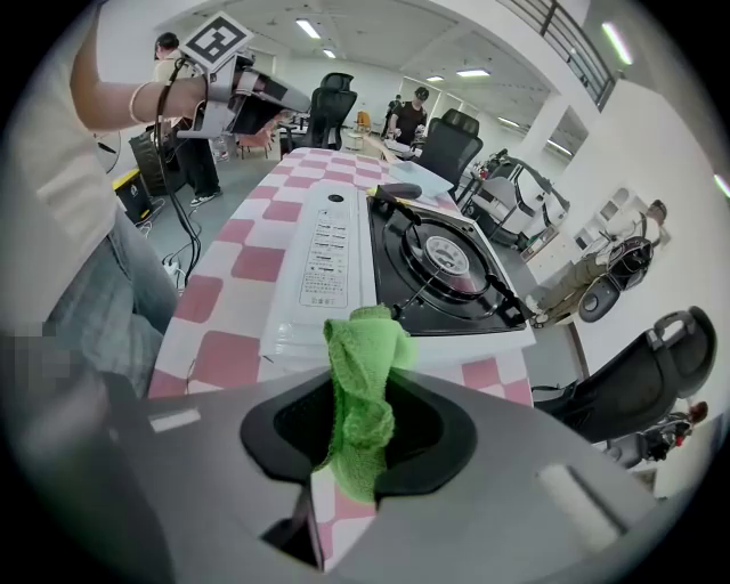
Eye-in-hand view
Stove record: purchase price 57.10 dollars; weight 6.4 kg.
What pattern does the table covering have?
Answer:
Pink and white checks
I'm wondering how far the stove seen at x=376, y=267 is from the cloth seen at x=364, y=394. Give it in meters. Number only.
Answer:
0.118
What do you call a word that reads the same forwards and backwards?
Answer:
A palindrome
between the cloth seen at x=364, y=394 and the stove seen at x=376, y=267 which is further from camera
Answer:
stove
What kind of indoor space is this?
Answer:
An open office or workshop-like room
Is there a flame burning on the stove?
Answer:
No, there is no flame.
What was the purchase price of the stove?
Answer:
57.10 dollars
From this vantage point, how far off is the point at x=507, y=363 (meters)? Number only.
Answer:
0.235
